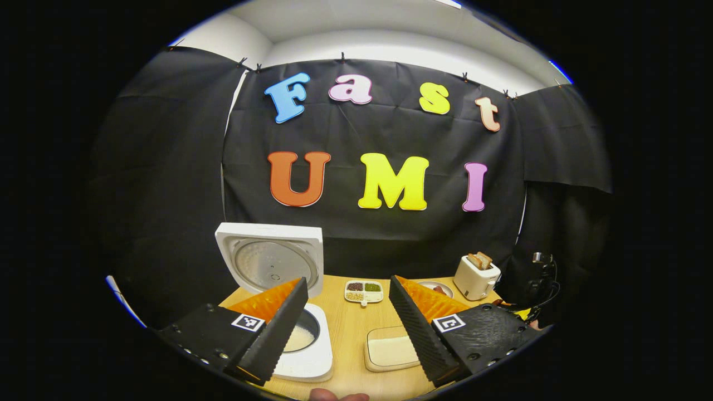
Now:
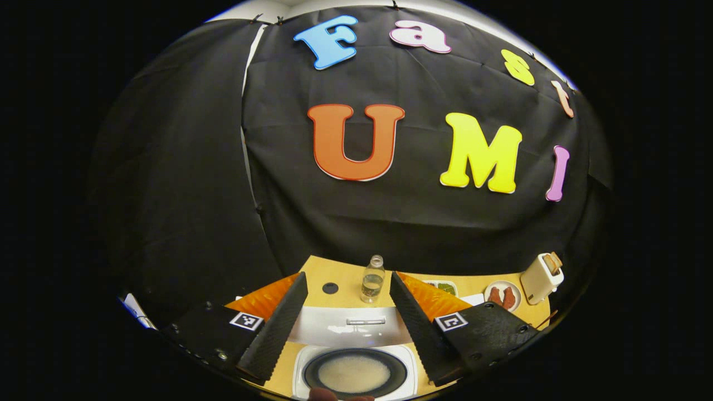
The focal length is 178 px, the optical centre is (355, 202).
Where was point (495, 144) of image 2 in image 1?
[402, 173]
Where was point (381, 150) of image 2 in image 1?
[314, 184]
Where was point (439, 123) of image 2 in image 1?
[355, 162]
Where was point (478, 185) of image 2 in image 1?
[390, 206]
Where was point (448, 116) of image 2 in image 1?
[362, 156]
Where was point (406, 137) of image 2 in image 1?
[332, 174]
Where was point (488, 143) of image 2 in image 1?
[396, 173]
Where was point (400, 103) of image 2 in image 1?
[328, 150]
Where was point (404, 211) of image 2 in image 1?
[333, 228]
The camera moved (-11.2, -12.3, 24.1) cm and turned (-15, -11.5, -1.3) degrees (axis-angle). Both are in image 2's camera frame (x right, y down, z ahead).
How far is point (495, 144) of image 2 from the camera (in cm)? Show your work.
Same point in image 1: (402, 173)
Lens distortion: too large to triangulate
Depth by eye ~ 46.8 cm
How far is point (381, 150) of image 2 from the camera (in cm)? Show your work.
Same point in image 1: (314, 184)
Lens distortion: too large to triangulate
Depth by eye ~ 57.0 cm
